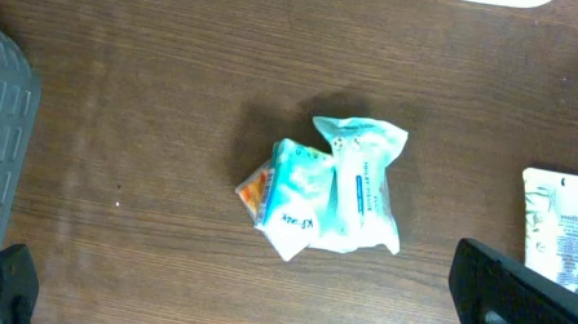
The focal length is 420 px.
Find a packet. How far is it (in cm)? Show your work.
Position in the image: (367, 141)
Endpoints: (357, 247), (360, 118)
Size in the image = √((360 − 357)² + (247 − 118)²) = 129 px
True size ≈ 10.9 cm
Distance from the camera = focal length × true size ÷ size in the image = 420 × 10.9 ÷ 129 = 35.5 cm
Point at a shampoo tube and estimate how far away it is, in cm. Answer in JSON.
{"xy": [563, 195], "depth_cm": 38.8}
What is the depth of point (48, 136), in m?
0.387
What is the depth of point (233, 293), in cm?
37.9
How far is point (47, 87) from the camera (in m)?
0.391
